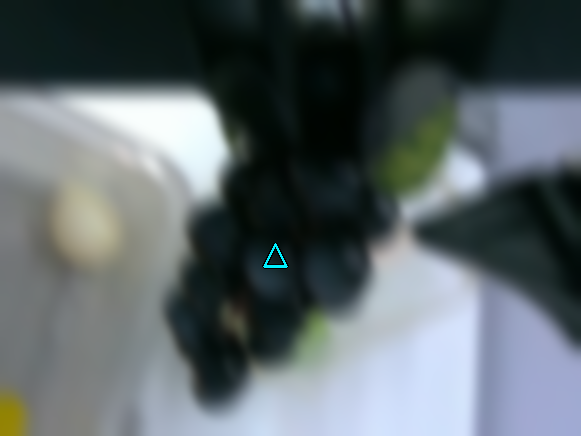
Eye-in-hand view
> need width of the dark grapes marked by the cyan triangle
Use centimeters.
1.7
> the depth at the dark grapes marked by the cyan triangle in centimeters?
12.9
